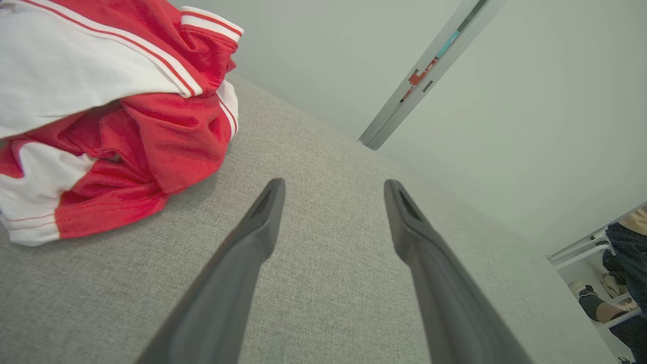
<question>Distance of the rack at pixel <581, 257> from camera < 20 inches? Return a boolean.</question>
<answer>False</answer>
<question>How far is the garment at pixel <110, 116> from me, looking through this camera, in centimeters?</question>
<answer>16.4 centimeters</answer>
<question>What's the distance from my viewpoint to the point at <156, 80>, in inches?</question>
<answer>6.5 inches</answer>
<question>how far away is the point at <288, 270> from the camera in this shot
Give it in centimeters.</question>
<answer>20.4 centimeters</answer>
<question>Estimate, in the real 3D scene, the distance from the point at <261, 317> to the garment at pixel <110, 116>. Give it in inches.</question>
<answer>6.8 inches</answer>
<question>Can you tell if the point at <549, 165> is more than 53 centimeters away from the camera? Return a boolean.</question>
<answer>True</answer>
